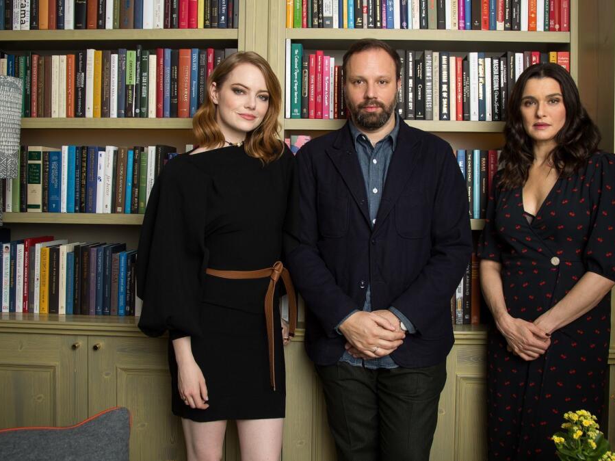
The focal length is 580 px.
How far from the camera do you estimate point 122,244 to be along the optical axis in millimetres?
2416

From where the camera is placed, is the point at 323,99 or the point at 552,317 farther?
the point at 323,99

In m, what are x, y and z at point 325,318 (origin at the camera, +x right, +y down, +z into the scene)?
(0.05, 0.26, 1.73)

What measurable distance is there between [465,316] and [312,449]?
2.47ft

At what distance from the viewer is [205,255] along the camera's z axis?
170cm

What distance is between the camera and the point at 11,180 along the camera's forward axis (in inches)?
91.5

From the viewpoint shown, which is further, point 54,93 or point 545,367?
point 54,93

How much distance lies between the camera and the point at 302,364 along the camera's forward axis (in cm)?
209

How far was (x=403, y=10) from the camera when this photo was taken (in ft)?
7.16

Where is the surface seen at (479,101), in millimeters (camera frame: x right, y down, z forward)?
(657, -491, 2175)

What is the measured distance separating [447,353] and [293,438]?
0.67 m

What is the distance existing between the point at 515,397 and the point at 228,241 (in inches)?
41.4

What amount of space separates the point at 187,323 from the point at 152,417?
693 millimetres

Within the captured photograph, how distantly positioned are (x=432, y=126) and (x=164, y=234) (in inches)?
42.6

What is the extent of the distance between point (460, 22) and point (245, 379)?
5.01ft

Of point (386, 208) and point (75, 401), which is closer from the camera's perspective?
point (386, 208)

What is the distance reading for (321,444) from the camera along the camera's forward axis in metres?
2.11

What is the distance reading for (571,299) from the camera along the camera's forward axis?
5.74 feet

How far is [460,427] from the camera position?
6.82 feet

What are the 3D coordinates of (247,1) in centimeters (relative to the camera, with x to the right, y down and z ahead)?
(-22, -86, 219)

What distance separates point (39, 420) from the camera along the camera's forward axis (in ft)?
7.27
